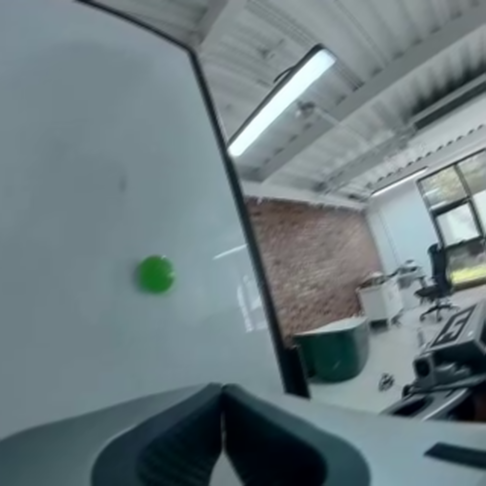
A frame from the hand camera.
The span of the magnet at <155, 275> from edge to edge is 3.6cm.
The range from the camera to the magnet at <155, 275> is 20.7cm.
